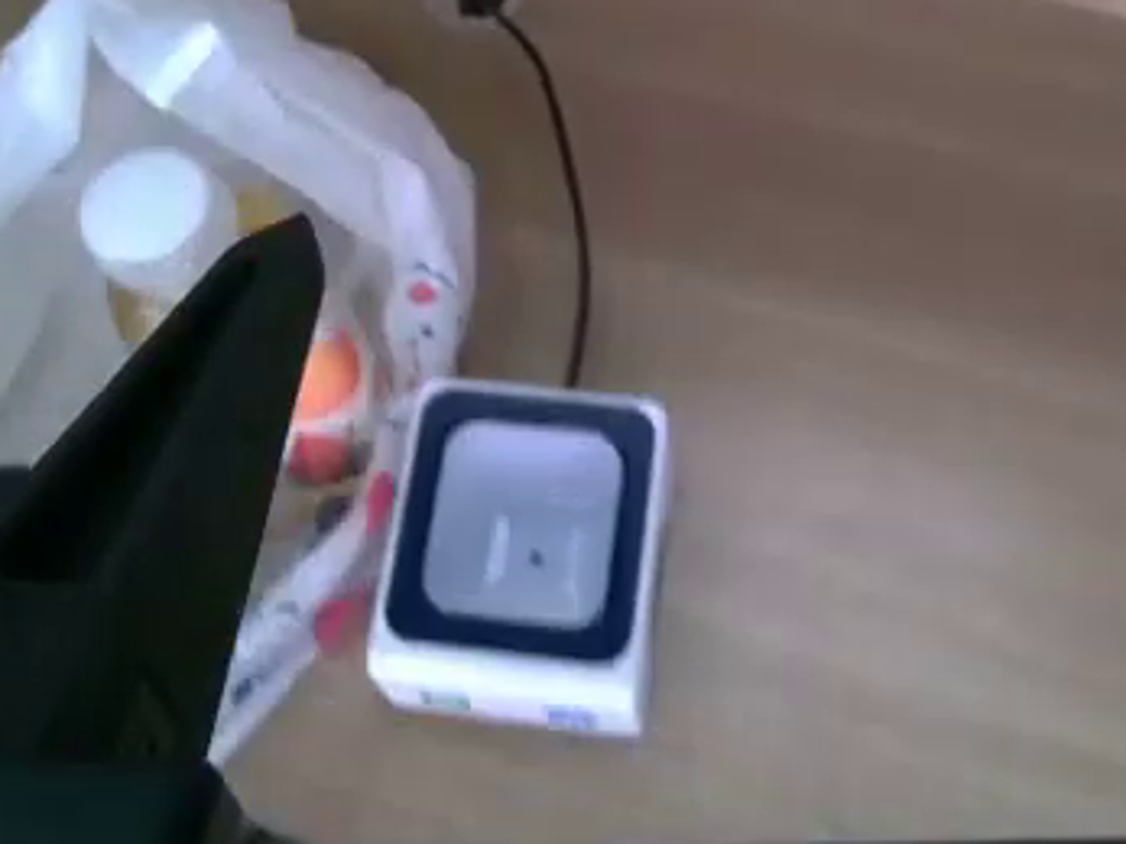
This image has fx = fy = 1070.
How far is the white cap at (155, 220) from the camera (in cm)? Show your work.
Real size ≈ 4.4 cm
Edge pixels: (105, 271), (206, 170)
Size in the image = √((206 − 105)² + (271 − 170)²) = 143 px
Distance from the camera = focal length × real size ÷ size in the image = 1070 × 4.4 ÷ 143 = 32.9 cm
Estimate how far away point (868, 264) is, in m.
0.501
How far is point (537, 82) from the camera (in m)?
0.554
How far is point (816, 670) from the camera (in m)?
0.411
